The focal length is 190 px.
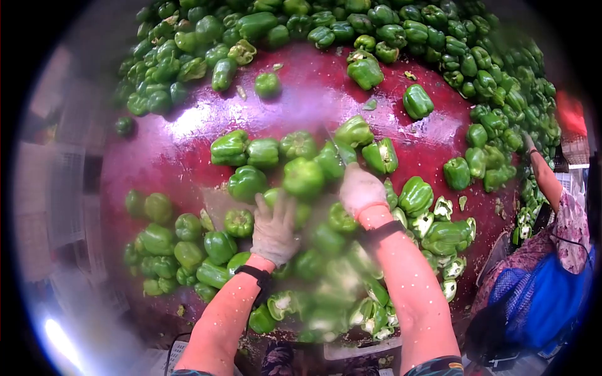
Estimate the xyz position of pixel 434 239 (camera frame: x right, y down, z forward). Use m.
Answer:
(0.337, 0.102, 0.427)

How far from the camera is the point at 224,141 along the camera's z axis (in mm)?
387

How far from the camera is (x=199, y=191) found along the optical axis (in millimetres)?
468

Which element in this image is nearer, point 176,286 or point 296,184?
point 296,184

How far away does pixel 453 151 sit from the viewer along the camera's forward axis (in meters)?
0.46

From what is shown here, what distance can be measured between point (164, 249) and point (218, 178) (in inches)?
9.89

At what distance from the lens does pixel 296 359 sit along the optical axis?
80.6cm

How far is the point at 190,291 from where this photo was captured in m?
0.49

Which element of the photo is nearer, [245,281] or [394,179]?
[245,281]

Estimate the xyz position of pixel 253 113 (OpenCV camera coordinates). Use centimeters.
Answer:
(-14.0, -22.9, 45.7)

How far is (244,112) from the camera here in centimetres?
45.8

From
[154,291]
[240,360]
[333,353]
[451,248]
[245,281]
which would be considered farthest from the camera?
[240,360]

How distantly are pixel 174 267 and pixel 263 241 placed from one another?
340mm

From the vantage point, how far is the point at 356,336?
1.632 ft

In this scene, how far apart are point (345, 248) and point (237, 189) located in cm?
27.5

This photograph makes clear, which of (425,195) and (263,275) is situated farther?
(425,195)

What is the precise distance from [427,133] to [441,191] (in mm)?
173

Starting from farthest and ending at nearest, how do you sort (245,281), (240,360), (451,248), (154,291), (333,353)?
(240,360), (333,353), (154,291), (451,248), (245,281)

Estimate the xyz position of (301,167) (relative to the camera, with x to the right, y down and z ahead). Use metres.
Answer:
(-0.013, -0.070, 0.398)

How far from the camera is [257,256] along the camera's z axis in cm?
37.2

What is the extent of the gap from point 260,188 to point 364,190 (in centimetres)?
21.7

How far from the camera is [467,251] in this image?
1.535ft

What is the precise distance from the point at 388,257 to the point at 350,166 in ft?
0.61
